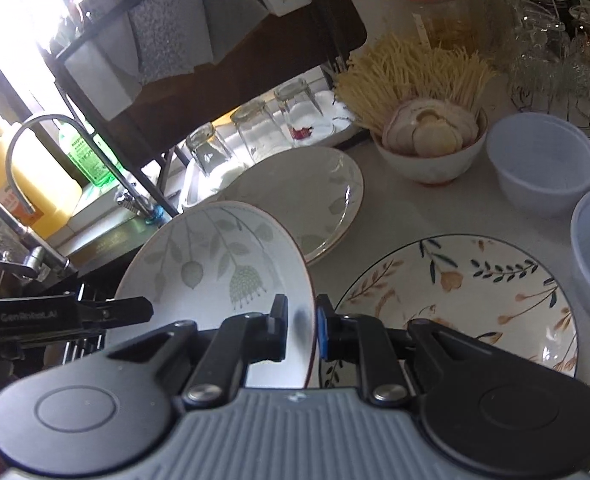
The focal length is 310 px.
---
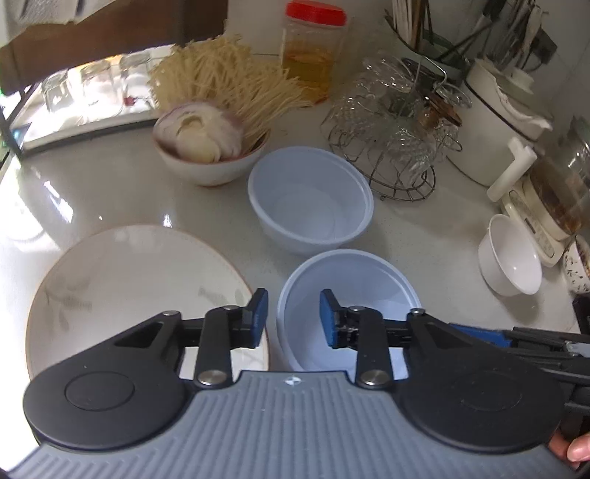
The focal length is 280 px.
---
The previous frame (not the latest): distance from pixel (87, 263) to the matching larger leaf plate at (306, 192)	45 cm
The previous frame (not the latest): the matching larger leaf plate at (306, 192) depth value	37 cm
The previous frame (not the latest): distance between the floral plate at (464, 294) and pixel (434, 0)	37 cm
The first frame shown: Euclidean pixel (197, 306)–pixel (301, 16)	35 cm
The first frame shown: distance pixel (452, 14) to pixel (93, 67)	46 cm
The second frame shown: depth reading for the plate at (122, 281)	19 cm
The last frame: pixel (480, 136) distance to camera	35 cm
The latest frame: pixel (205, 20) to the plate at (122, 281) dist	34 cm
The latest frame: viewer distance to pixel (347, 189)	28 cm
